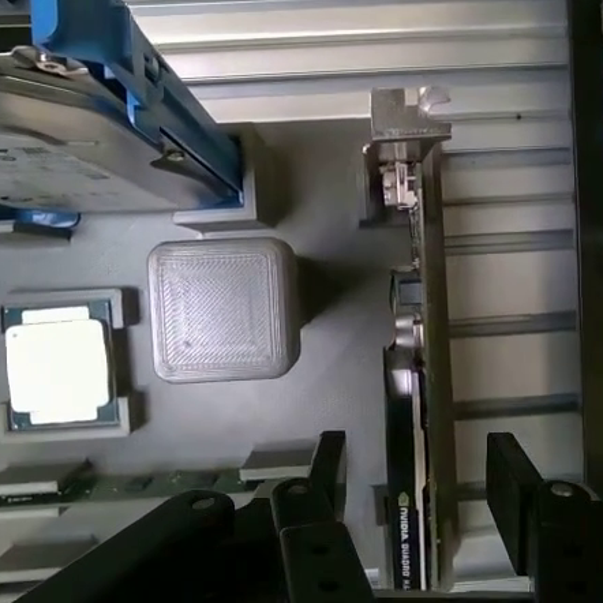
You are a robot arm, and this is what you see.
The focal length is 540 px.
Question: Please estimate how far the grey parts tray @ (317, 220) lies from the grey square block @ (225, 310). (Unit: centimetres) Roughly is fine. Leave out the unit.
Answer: 14

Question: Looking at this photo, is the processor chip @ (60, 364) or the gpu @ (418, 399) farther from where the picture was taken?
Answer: processor chip

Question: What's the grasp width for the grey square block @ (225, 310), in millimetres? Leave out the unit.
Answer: 29

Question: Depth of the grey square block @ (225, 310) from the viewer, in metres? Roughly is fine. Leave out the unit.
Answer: 0.11

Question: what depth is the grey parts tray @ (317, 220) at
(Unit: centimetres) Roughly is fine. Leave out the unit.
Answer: 25

